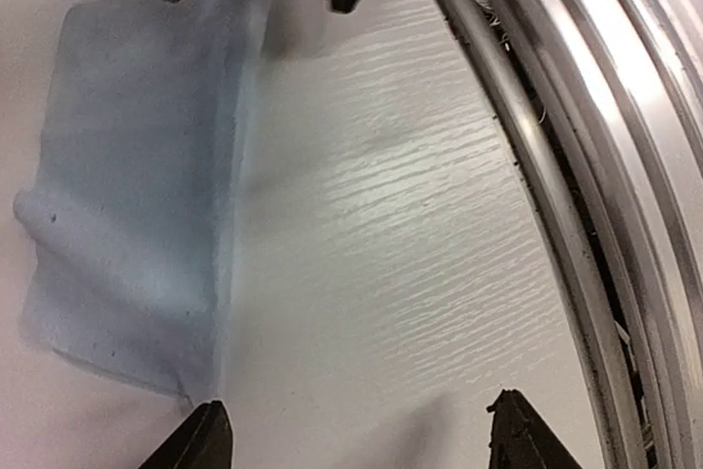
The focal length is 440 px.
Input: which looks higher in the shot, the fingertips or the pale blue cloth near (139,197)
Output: the pale blue cloth near (139,197)
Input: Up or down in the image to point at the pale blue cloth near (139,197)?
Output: up
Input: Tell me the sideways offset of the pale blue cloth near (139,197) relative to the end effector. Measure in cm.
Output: left: 6 centimetres
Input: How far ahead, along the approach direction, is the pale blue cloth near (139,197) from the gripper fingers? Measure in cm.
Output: approx. 5 centimetres
